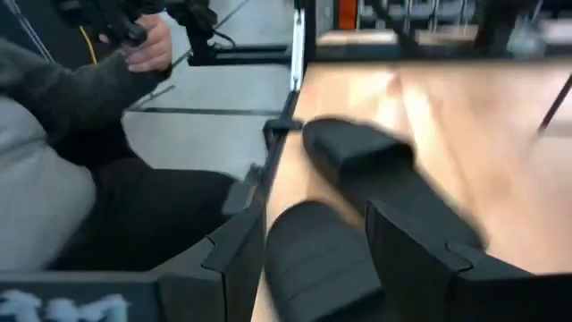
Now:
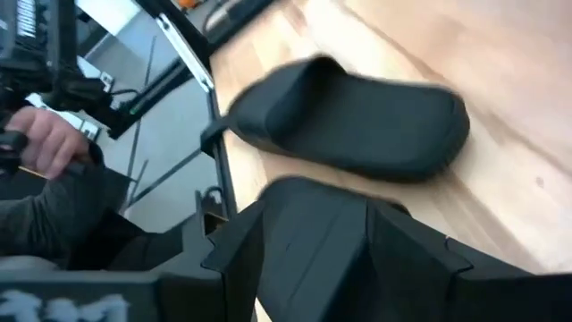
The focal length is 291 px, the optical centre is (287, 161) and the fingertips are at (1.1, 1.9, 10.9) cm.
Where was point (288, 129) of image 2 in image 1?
[350, 171]
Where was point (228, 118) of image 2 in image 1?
[305, 127]
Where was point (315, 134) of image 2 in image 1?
[368, 190]
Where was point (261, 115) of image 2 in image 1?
[342, 152]
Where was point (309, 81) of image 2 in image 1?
[388, 152]
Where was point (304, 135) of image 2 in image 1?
[361, 183]
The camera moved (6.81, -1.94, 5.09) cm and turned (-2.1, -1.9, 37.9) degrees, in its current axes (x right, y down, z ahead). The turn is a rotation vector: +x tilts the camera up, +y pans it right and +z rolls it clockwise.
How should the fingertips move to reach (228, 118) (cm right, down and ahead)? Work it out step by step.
In image 1: (305, 127)
Lens distortion: small
Corrected for the turn = (305, 127) rotated by (2.1, 1.9, -37.9) degrees = (286, 110)
Disparity in x = 286 − 228 = 58 px
Pixels from centre = 286 − 287 = -1 px
Depth = (focal length × move right − pixels from centre × move ahead) ÷ disparity = (291 × 6.81 − (-1) × 5.09) ÷ 58 = (1981.71 − (-5.09)) ÷ 58 = 1986.8 ÷ 58 = 34.3 cm
Right of the camera = (x − centre x) × depth ÷ focal length = (228 − 287) × 34.3 ÷ 291 = -7.0 cm
Down from the camera = (y − centre y) × depth ÷ focal length = (118 − 161) × 34.3 ÷ 291 = -5.1 cm
Offset = (right, down, depth) − fingertips = (-7.0, -5.1, 34.3) − (1.1, 1.9, 10.9) = (-8.1, -7.0, 23.4) cm
Would closing now pinch that exact spot? no
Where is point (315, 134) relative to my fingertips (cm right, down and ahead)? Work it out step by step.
In image 1: (368, 190)
Lens distortion: small
Corrected for the turn = (368, 190) rotated by (2.1, 1.9, -37.9) degrees = (375, 121)
Disparity in x = 375 − 315 = 60 px
Pixels from centre = 375 − 287 = 88 px
Depth = (focal length × move right − pixels from centre × move ahead) ÷ disparity = (291 × 6.81 − 88 × 5.09) ÷ 60 = (1981.71 − 447.92) ÷ 60 = 1533.79 ÷ 60 = 25.6 cm
Right of the camera = (x − centre x) × depth ÷ focal length = (315 − 287) × 25.6 ÷ 291 = 2.5 cm
Down from the camera = (y − centre y) × depth ÷ focal length = (134 − 161) × 25.6 ÷ 291 = -2.4 cm
Offset = (right, down, depth) − fingertips = (2.5, -2.4, 25.6) − (1.1, 1.9, 10.9) = (1.4, -4.3, 14.7) cm
Would closing now pinch that exact spot? no
